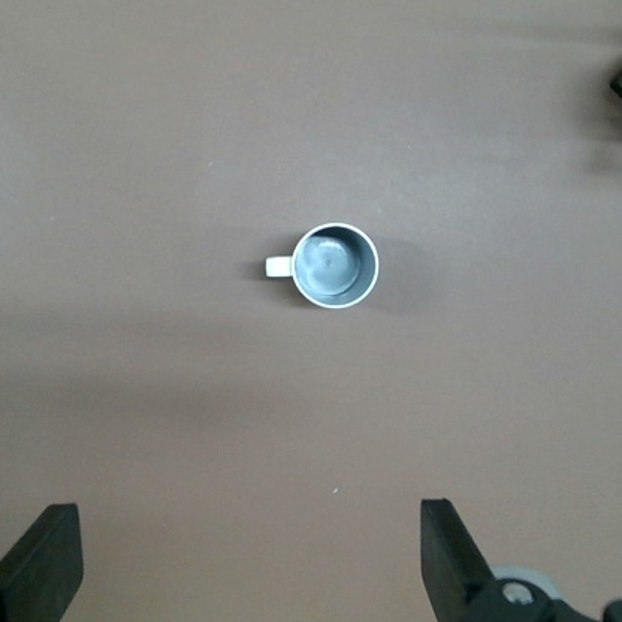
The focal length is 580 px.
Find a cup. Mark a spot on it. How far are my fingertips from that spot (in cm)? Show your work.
Where the fingertips would meet: at (252, 510), depth ≈ 16.4 cm
Cup: at (332, 266), depth ≈ 64.0 cm
Ahead = object depth - fingertip depth = 64.0 - 16.4 = 47.6 cm
Right of the fingertips ≈ 5.7 cm
Down from the fingertips ≈ -9.6 cm
Distance = √(ahead² + right² + down²) = √(47.6² + 5.7² + (-9.6)²) = 48.9 cm
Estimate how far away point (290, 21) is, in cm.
61.8
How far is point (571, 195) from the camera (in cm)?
63.8
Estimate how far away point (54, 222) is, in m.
0.638
